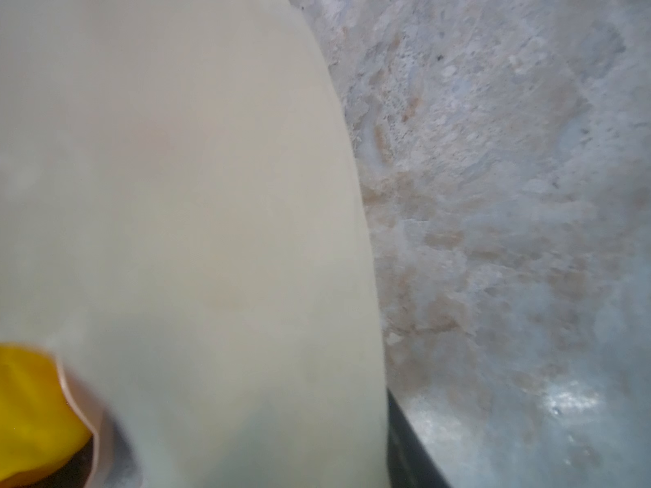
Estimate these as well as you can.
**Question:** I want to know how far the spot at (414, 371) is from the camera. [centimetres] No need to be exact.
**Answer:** 13 cm

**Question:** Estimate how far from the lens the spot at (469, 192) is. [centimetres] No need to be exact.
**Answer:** 13 cm

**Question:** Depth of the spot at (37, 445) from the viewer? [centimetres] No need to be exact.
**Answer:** 12 cm

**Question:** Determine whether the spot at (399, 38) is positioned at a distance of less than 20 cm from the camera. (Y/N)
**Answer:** Y

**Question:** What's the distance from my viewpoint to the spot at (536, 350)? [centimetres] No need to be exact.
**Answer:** 11 cm

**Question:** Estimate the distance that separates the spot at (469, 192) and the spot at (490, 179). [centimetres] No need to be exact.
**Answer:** 1 cm

